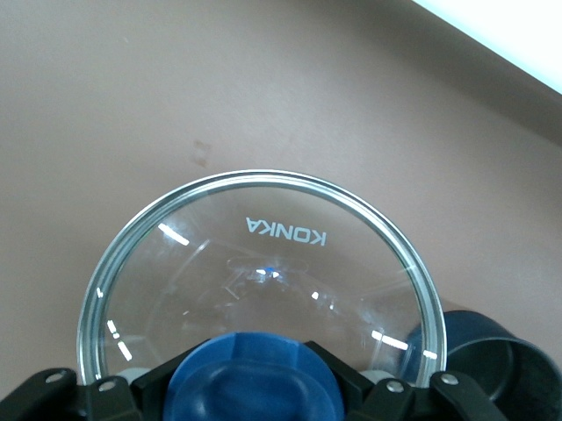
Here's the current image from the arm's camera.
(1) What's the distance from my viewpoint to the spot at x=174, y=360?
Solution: 12.1 centimetres
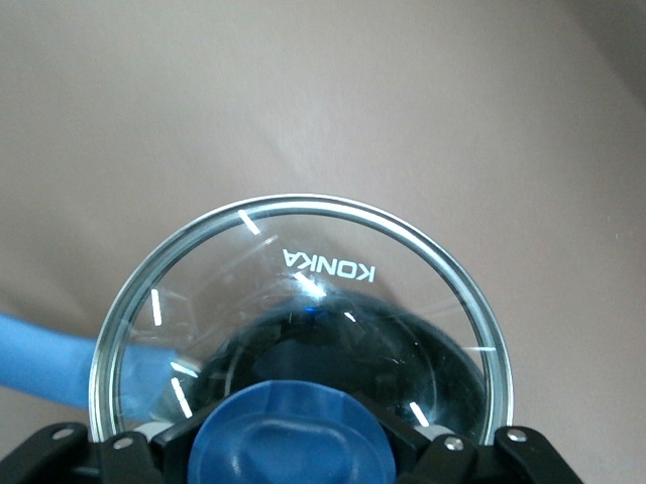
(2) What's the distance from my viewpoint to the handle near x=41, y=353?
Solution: 17.8 centimetres
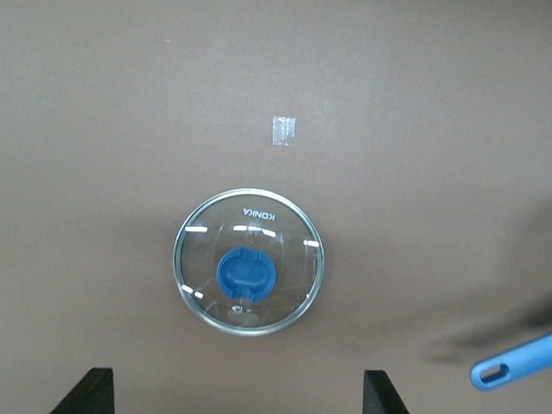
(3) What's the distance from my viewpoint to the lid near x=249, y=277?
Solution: 43.6 centimetres
